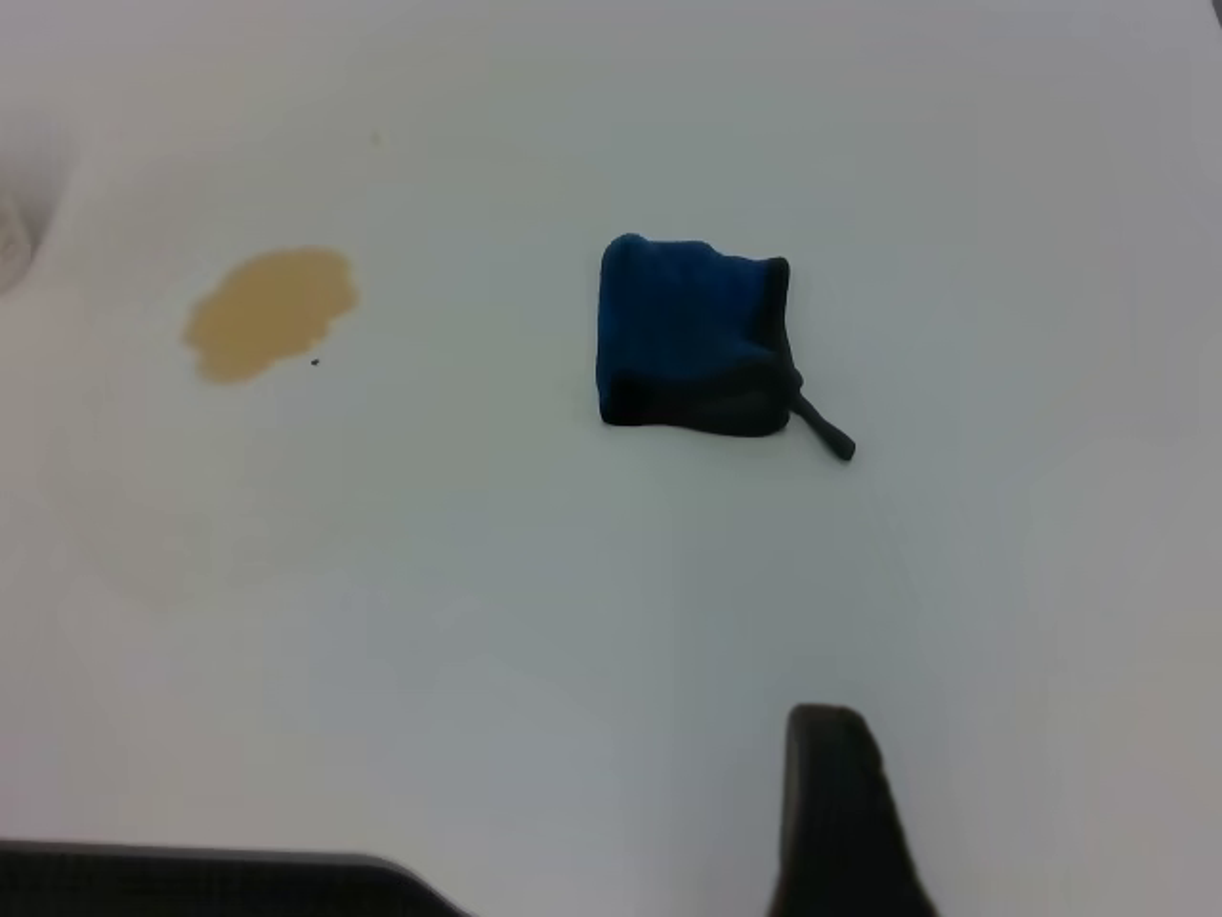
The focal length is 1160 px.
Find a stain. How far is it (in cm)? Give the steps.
Position in the image: (273, 306)
Endpoints: (192, 347), (350, 271)
Size in pixels = √((350 − 192)² + (347 − 271)²) = 175 px
Actual size ≈ 9.1 cm
Depth = focal length × actual size / size in pixels = 1160 × 9.1 / 175 = 60.3 cm
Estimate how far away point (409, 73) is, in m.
0.718
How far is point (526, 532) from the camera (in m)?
0.540
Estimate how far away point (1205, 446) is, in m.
0.555
